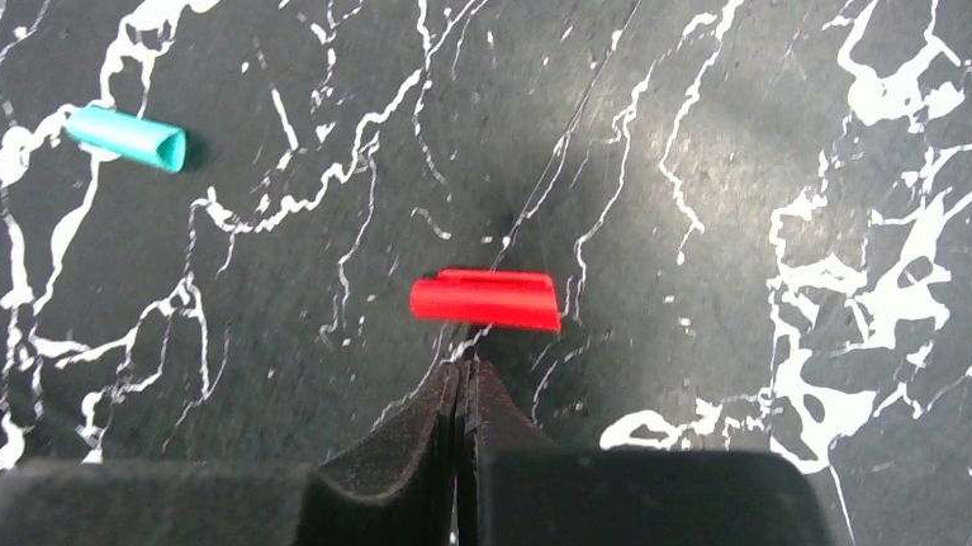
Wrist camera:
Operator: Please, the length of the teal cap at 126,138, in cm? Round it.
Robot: around 3 cm
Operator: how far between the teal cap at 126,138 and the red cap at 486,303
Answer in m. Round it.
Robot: around 0.12 m
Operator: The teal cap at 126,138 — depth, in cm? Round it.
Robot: around 16 cm
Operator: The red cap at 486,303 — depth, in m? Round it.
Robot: around 0.15 m
